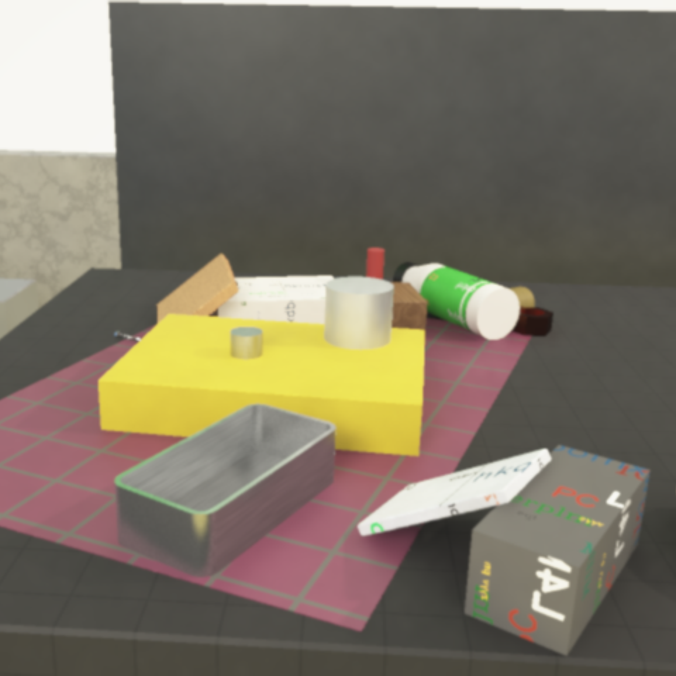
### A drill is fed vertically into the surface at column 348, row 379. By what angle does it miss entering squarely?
0 deg.

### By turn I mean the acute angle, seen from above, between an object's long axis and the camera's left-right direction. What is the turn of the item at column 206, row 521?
60 deg.

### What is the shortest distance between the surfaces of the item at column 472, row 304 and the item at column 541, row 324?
0.2 inches.

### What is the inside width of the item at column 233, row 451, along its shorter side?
2.1 inches.

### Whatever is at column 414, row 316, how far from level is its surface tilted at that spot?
90 deg.

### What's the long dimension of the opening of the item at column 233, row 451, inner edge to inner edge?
4.4 inches.

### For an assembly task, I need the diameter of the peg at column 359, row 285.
1.9 inches.

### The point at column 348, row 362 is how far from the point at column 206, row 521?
8.1 inches.

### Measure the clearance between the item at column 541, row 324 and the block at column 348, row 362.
5.3 inches.

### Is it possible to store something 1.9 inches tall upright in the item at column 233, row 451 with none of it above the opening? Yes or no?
No.

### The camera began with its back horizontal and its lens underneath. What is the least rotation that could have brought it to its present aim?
72 deg.

